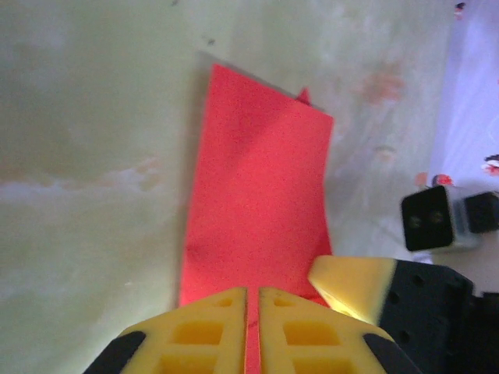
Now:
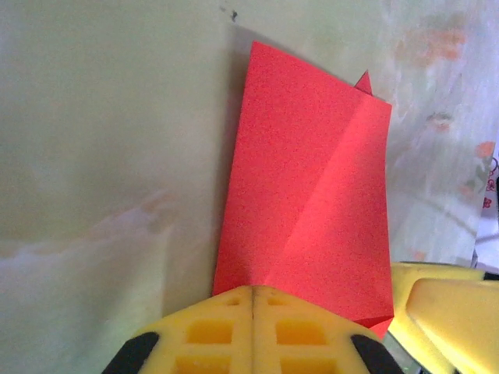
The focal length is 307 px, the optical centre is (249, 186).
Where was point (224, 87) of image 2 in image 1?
[201, 91]
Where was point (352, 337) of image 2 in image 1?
on the gripper
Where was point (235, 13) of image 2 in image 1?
[212, 41]
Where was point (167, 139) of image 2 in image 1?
[158, 122]
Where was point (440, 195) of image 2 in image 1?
[377, 210]
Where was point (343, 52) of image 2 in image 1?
[291, 78]
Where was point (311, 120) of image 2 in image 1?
[264, 125]
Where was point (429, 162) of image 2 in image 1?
[366, 178]
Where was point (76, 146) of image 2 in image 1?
[98, 116]
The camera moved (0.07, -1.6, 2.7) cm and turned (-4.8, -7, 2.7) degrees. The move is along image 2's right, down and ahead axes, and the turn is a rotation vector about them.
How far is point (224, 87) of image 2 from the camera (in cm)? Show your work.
In image 1: (201, 91)
Lens distortion: small
Without the rotation = (201, 91) rotated by (4.8, 7, -2.7) degrees = (233, 65)
Parallax in y = 65 - 87 = -22 px
Pixels from centre = 65 - 186 = -121 px
Depth = (focal length * move down - pixels from centre * move ahead) / parallax = (307 * (-1.6) - (-121) * 2.7) / (-22) = (-491.2 - (-326.7)) / (-22) = -164.5 / (-22) = 7.5 cm
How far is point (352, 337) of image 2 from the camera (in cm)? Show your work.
In image 1: it moves with the camera, so can't triangulate
Depth ≈ 6.2 cm
